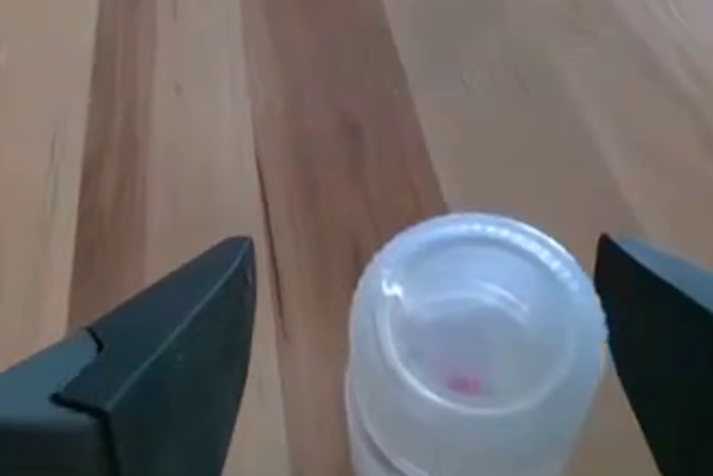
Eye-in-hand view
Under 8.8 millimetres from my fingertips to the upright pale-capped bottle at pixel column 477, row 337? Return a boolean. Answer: false
